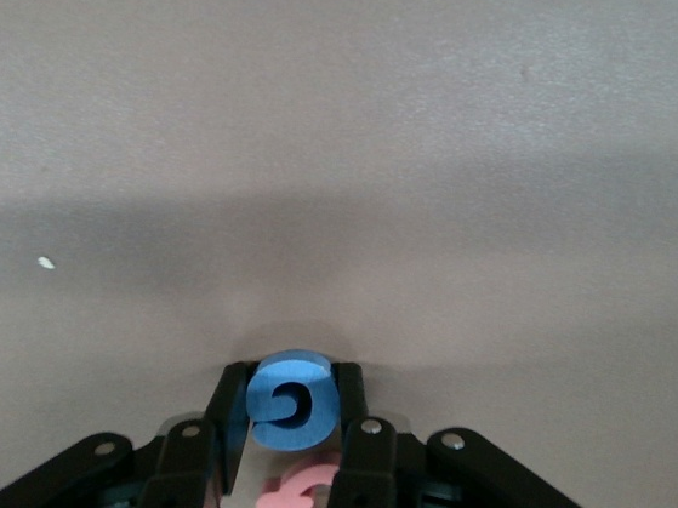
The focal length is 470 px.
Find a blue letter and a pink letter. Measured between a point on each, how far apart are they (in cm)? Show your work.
Blue letter: at (288, 403), depth: about 14.7 cm
Pink letter: at (297, 490), depth: about 15.4 cm
Difference across the image: about 3.2 cm
Depth difference = 15.4 - 14.7 = 0.7 cm
Total distance = sqrt(difference across the image^2 + depth difference^2) = sqrt(3.2^2 + 0.7^2) = 3.3 cm
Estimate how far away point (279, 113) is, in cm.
14.8
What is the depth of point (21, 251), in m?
0.15
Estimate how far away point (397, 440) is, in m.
0.11
